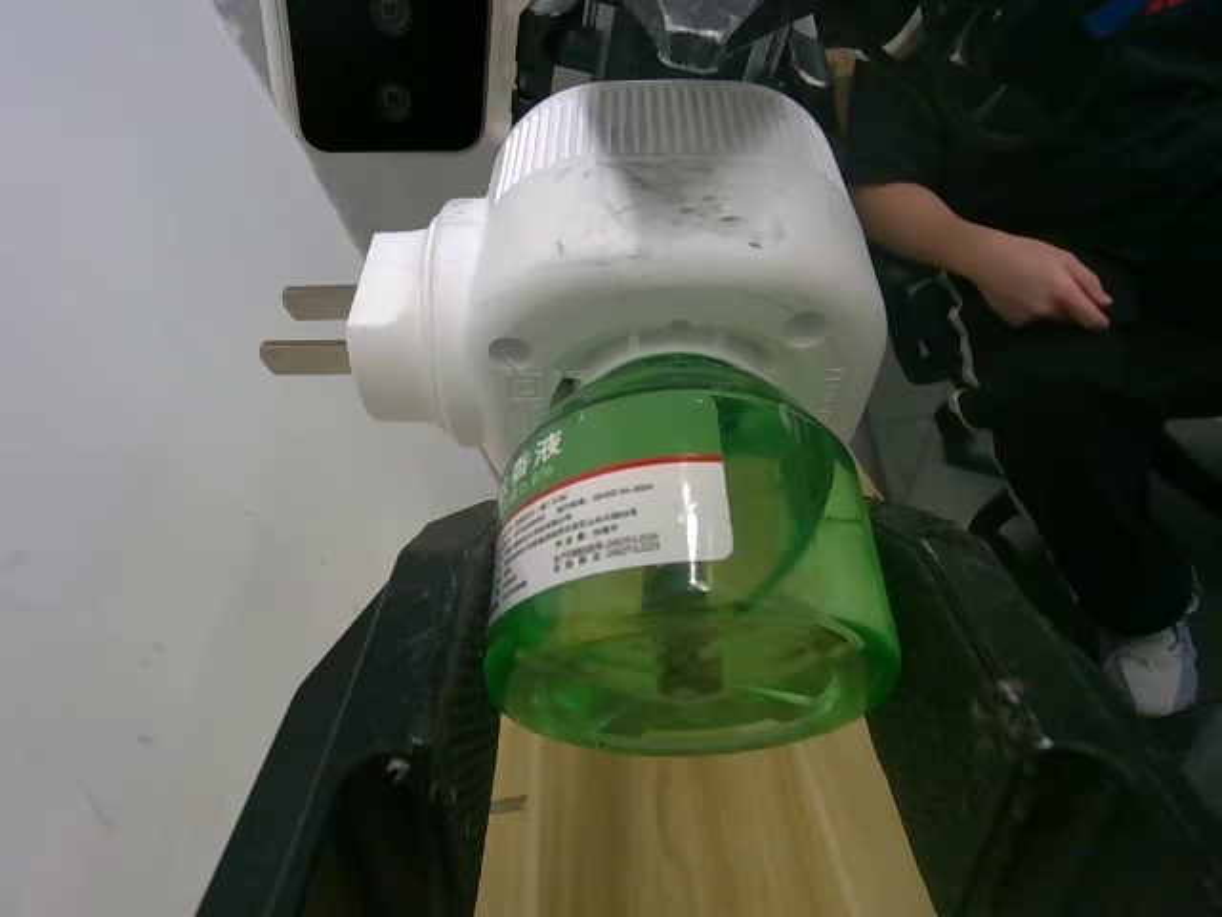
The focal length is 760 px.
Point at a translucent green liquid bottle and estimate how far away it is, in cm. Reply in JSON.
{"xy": [690, 600], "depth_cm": 6.1}
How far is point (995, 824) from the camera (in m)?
0.060
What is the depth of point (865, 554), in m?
0.071
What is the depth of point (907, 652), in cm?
7.2
